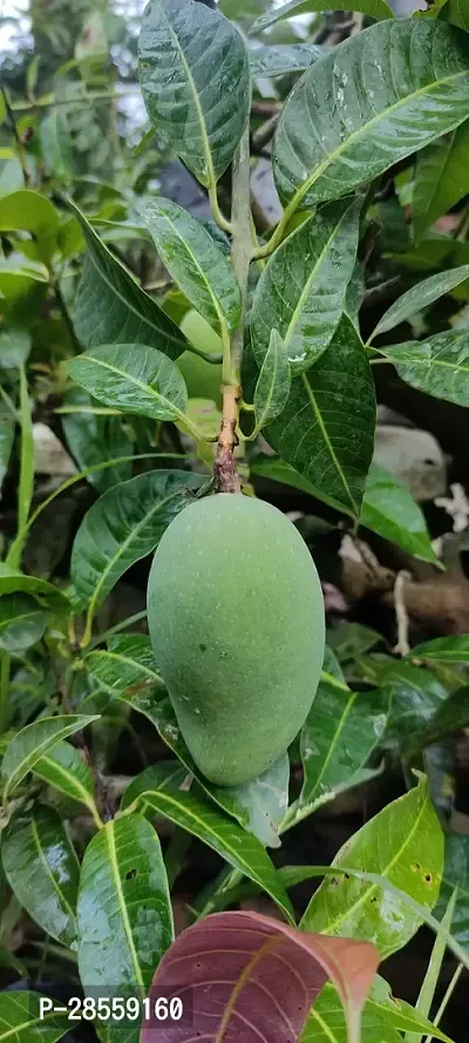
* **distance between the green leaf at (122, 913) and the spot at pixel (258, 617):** 12.5 cm
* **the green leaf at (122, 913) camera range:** 38.8 cm
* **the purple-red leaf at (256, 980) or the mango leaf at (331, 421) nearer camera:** the purple-red leaf
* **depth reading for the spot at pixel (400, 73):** 42.8 cm
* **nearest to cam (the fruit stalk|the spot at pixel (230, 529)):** the spot at pixel (230, 529)
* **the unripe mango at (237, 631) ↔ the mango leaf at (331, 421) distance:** 12.3 cm
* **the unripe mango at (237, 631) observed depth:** 36.5 cm
